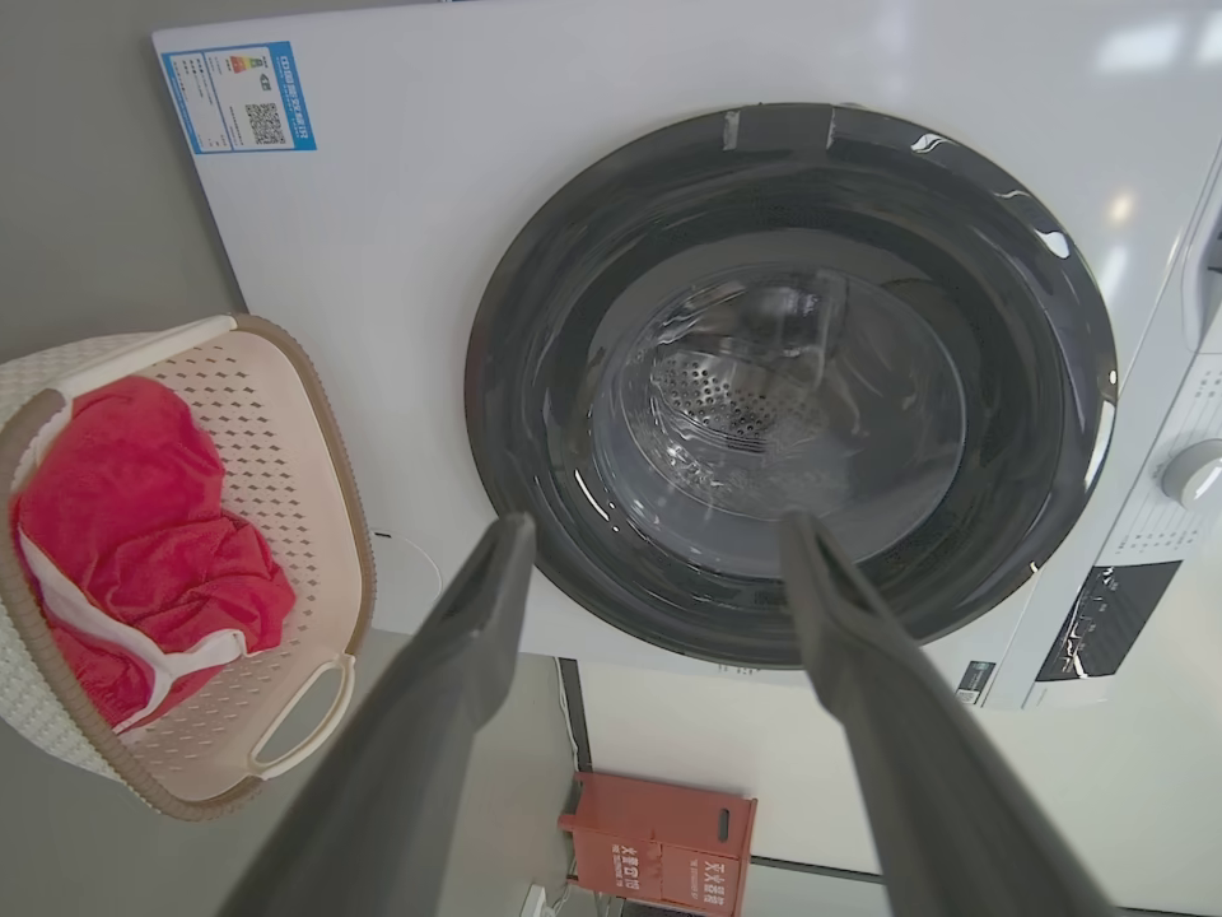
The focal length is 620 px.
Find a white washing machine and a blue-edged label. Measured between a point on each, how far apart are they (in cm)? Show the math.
White washing machine: at (885, 265), depth ≈ 42.7 cm
Blue-edged label: at (234, 84), depth ≈ 43.5 cm
Gap in the image plane ≈ 48.2 cm
Depth gap = 43.5 - 42.7 = 0.8 cm
Distance = sqrt(gap in the image plane^2 + depth gap^2) = sqrt(48.2^2 + 0.8^2) = 48.2 cm
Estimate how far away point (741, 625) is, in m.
0.596
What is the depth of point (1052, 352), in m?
0.415
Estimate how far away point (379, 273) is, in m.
0.493
